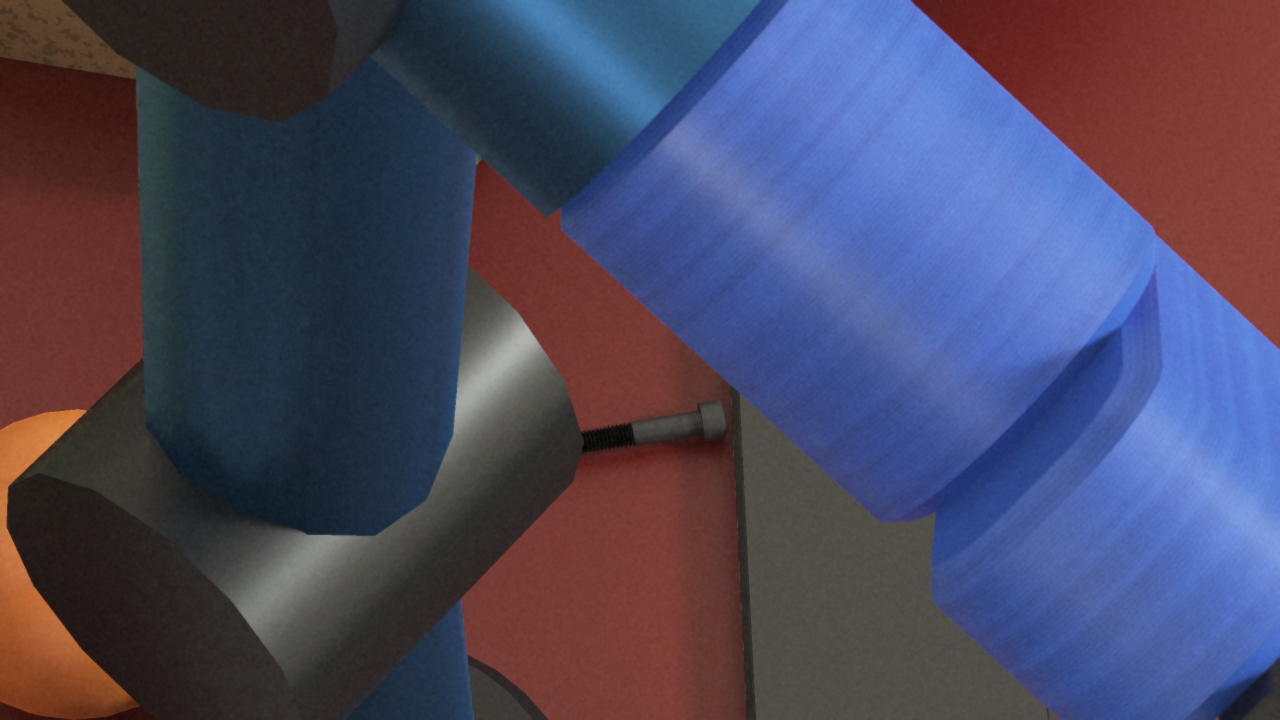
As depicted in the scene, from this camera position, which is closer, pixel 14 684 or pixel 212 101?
pixel 212 101

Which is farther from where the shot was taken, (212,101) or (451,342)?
(451,342)

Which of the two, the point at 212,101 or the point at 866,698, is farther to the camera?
the point at 866,698

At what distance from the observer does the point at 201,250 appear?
773 mm

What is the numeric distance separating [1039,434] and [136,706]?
43.4 centimetres

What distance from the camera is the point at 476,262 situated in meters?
1.118

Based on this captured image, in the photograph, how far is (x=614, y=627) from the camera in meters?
1.054

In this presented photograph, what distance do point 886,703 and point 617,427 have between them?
0.326 feet

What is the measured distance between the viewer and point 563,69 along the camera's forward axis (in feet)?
2.077

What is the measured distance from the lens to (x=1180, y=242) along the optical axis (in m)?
1.116

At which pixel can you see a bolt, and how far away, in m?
(660,429), 1.078 m

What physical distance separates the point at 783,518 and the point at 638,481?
0.039m

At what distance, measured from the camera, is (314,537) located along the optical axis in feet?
2.770

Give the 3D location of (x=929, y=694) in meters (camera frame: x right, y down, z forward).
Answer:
(0.065, 0.075, 1.031)

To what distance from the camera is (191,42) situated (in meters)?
0.650

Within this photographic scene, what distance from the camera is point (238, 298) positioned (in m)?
0.778

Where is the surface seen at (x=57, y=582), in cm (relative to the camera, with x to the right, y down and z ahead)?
(-11.2, 4.3, 88.4)

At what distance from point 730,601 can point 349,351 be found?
0.916 ft
